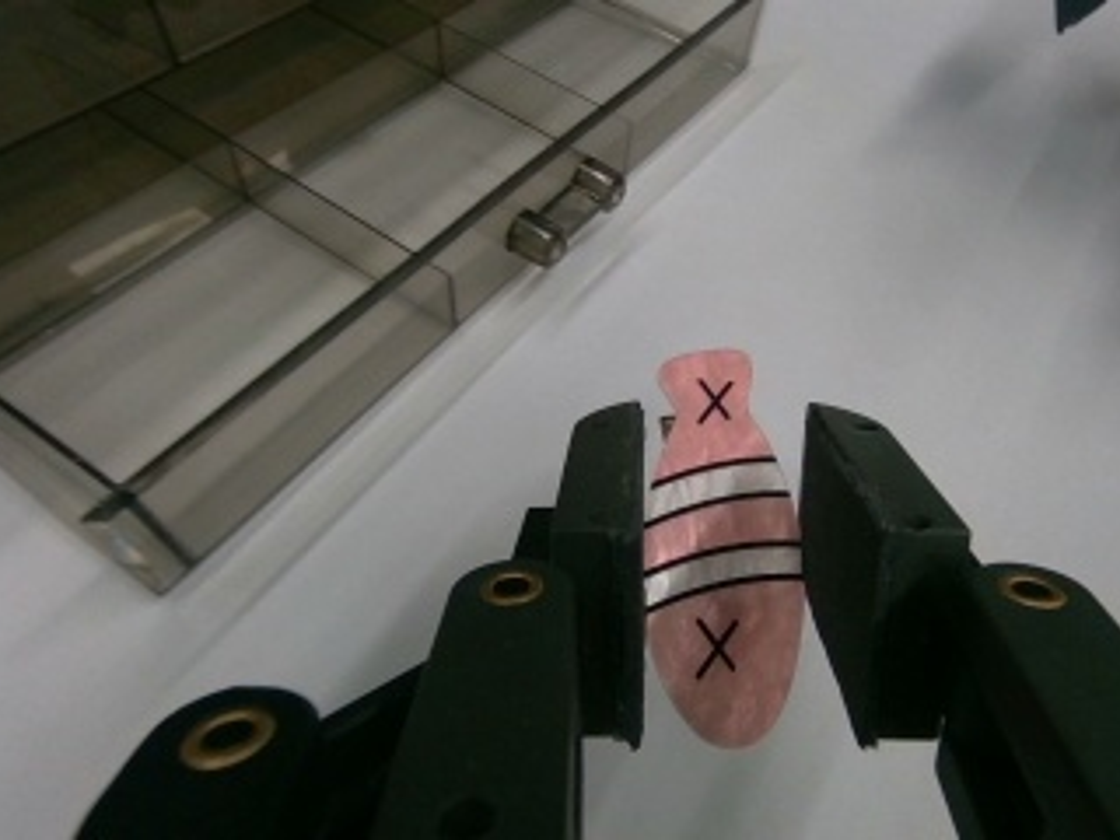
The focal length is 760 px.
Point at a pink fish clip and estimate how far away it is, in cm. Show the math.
Pixel: (722, 554)
Endpoints: (724, 351), (724, 743)
Apparent size = 743 - 351 = 392 px
True size: about 4.8 cm
Depth = focal length * true size / apparent size = 760 * 4.8 / 392 = 9.3 cm
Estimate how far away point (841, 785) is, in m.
0.13
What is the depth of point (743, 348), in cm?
18.6
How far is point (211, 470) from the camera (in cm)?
12.7
